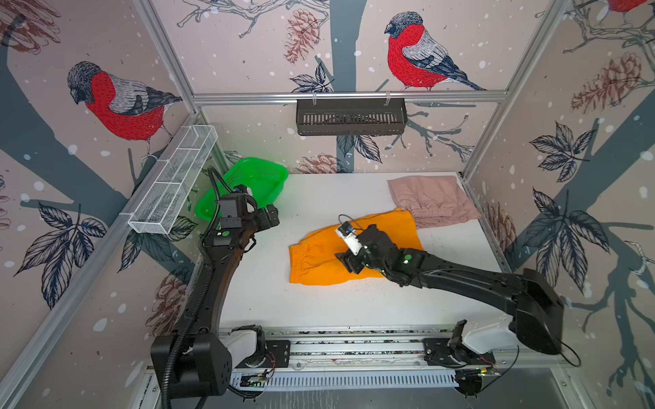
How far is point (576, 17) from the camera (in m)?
0.686
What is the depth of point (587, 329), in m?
0.669
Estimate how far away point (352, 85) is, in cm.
94.1
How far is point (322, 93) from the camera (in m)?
0.960
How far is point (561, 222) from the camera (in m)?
0.726
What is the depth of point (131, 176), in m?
0.698
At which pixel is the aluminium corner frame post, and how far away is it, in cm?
(556, 9), 72.9 cm
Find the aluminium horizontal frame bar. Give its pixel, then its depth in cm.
(492, 96), 93.9 cm
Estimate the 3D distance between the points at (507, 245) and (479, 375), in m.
0.499
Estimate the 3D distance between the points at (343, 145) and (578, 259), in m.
0.883
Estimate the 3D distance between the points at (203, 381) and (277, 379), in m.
0.395
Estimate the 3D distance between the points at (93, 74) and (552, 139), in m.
1.249
